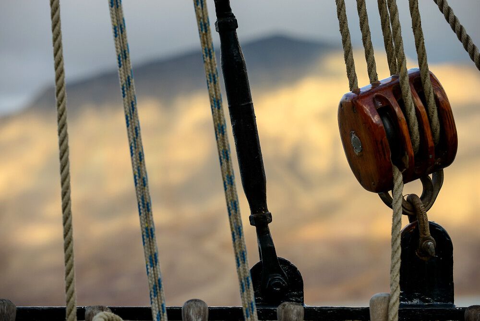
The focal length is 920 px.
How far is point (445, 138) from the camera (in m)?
1.523
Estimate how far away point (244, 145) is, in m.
1.716
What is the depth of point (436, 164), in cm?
154.2
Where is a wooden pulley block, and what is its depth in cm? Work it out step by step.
Position in the image: (392, 134)
Endpoints: (341, 137), (455, 127)
Span in the image = √((455 − 341)² + (137 − 127)²) = 114 px
Real span ≈ 19.0 cm
Depth = focal length × real span / span in the image = 920 × 19.0 / 114 = 153.3 cm
